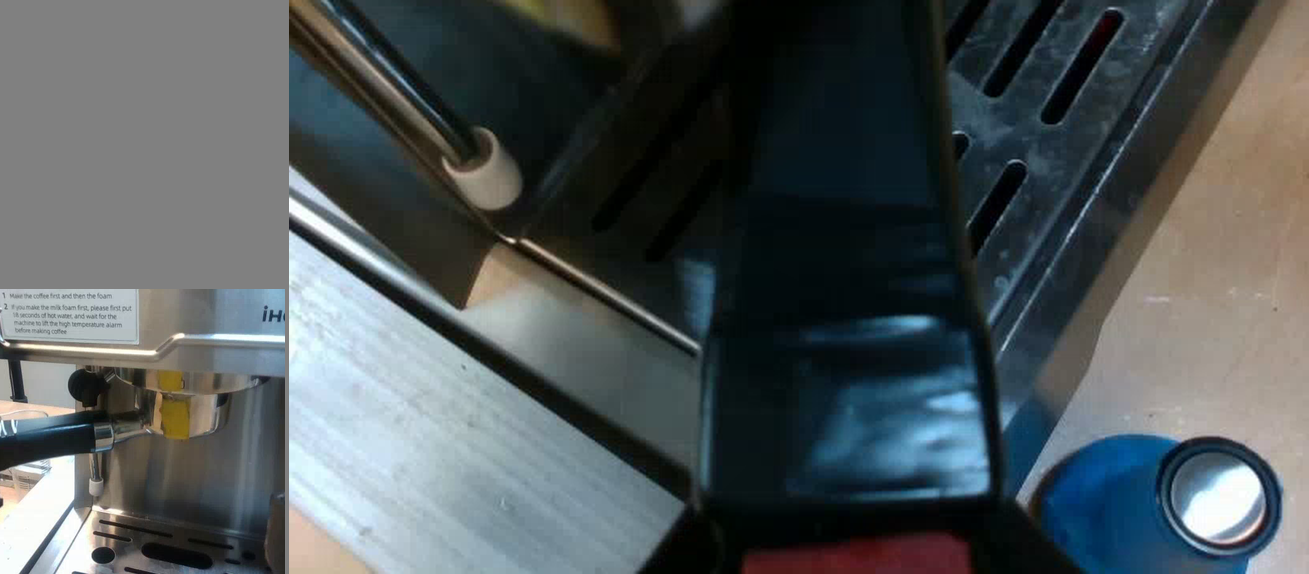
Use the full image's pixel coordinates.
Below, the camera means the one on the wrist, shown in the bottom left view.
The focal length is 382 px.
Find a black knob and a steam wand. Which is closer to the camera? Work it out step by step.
Black knob: at (85, 386), depth ≈ 30.1 cm
Steam wand: at (94, 470), depth ≈ 33.9 cm
Depths: 30.1 < 33.9
Answer: black knob
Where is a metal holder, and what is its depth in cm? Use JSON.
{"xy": [185, 417], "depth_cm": 22.4}
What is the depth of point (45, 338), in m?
0.186
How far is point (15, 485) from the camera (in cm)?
45.0
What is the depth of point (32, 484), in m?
0.437
